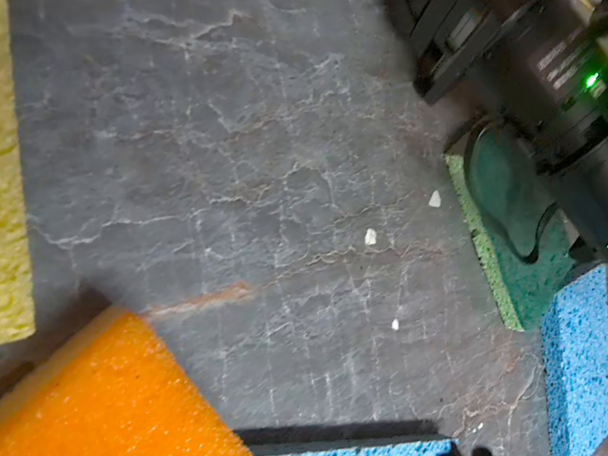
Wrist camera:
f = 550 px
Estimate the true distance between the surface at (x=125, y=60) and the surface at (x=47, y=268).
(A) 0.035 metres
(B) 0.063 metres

(B)

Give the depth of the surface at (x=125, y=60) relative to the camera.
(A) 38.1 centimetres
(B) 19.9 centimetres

(B)

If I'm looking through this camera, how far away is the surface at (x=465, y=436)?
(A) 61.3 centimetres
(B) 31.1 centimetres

(B)

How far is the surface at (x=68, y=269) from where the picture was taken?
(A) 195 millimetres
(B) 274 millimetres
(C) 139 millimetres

(A)

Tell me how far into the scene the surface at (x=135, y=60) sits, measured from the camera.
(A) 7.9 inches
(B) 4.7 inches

(A)

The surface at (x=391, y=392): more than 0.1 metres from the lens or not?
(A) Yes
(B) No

(A)

